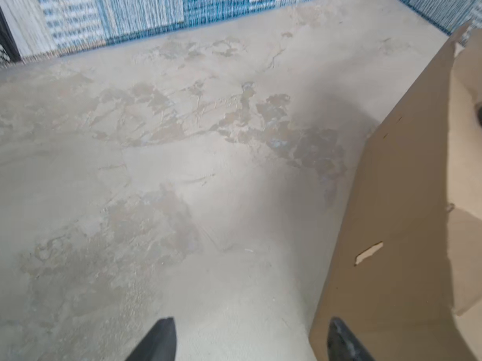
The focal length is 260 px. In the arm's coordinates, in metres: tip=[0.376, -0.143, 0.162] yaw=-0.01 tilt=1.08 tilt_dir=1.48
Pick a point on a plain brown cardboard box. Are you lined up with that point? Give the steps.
Plain brown cardboard box: pixel (451, 305)
Spot straight below the gripper: (223, 357)
Gap right in the picture ~ 0.085 m
Gap up in the picture ~ 0.011 m
Picture right, in the arm's axes = (cos(yaw), sin(yaw)) = (cos(-0.01), sin(-0.01)) = (1.000, -0.010)
Picture up, in the arm's axes = (-sin(yaw), cos(yaw)) = (0.010, 1.000)
Move = gap right * picture right + gap up * picture up = 0.085 * (1.000, -0.010) + 0.011 * (0.010, 1.000) = (0.085, 0.010) m
Target = tip + move = (0.376, -0.143) + (0.085, 0.010) = (0.461, -0.133) m
Length of the move = sqrt(0.085**2 + 0.010**2) = 0.086 m
Lined up (within 0.02 m)? 0.086 >= 0.02, so no
